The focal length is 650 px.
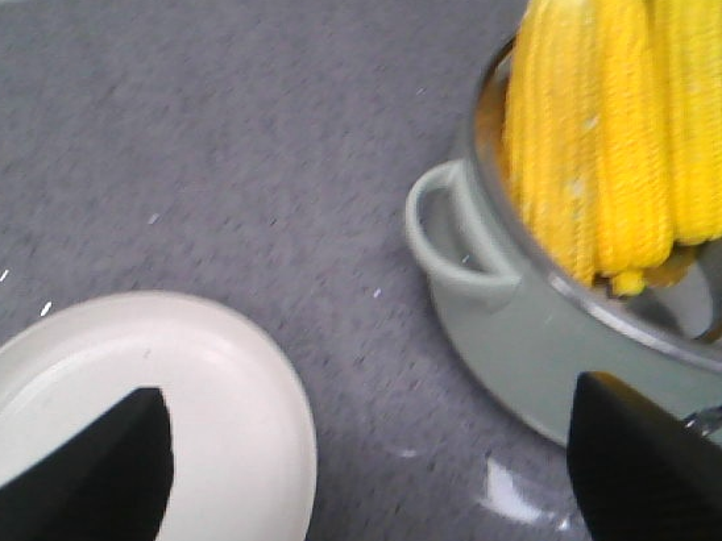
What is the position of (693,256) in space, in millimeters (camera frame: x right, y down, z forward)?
(193, -8, 382)

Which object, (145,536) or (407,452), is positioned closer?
(145,536)

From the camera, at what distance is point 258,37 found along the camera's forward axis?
0.55 metres

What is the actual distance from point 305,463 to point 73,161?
0.907 feet

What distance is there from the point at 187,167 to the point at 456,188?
23.0 centimetres

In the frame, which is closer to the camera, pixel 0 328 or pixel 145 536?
pixel 145 536

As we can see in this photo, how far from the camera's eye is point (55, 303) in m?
0.40

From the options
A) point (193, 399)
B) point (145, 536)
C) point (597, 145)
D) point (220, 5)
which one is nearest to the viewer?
point (145, 536)

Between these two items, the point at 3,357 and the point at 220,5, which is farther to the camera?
the point at 220,5

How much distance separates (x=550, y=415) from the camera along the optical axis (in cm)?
32.7

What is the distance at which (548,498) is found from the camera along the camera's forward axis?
359 mm

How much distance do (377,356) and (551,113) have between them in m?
0.17

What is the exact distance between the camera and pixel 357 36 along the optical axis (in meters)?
0.56

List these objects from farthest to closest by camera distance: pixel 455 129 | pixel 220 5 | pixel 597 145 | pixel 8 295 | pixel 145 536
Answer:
pixel 220 5 > pixel 455 129 > pixel 8 295 > pixel 597 145 > pixel 145 536

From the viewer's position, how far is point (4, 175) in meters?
0.45

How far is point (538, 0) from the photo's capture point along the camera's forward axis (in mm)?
321

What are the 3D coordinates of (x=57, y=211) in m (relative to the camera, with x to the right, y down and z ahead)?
(-0.201, -0.039, 0.438)

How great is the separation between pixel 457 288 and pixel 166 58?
14.06 inches

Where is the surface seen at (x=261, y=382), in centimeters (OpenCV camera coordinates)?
(-5.5, 6.2, 36.6)

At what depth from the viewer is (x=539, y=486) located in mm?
363

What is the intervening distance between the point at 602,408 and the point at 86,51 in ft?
1.73

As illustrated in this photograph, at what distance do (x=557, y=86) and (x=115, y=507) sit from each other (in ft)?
0.93

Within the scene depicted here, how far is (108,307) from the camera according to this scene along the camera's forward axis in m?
0.38
